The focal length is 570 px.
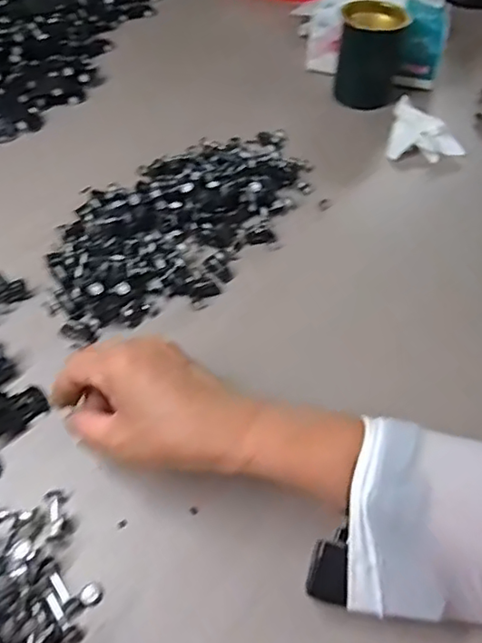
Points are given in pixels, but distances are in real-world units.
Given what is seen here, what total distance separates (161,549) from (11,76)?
1.732 ft

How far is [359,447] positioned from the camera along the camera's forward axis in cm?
31.0

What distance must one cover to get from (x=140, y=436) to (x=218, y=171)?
29.5 centimetres

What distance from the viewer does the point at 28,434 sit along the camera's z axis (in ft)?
1.29

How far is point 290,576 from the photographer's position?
0.34 m

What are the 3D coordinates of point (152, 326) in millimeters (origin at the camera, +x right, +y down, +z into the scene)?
(-70, 3, 448)

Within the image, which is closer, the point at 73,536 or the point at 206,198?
the point at 73,536

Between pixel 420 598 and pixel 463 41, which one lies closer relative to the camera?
pixel 420 598

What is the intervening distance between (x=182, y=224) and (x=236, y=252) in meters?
0.06

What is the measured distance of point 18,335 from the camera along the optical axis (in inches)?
17.46

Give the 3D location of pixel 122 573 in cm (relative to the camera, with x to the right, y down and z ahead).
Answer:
(-6.7, 14.3, 34.3)

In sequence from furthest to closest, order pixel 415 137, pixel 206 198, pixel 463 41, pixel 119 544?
pixel 463 41, pixel 415 137, pixel 206 198, pixel 119 544

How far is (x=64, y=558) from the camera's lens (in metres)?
0.35

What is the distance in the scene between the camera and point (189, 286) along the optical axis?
0.47 metres

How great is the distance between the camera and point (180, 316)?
17.93 inches

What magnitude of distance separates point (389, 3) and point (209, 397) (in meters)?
0.52

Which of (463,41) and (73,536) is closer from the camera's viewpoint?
(73,536)

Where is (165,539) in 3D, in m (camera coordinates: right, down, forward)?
(-0.045, 0.128, 0.353)

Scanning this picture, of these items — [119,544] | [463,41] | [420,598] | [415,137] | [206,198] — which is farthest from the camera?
[463,41]

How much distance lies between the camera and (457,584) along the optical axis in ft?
0.99

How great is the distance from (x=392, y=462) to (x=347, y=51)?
1.634 ft

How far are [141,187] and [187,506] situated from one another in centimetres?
30.6

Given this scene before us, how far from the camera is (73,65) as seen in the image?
25.63 inches
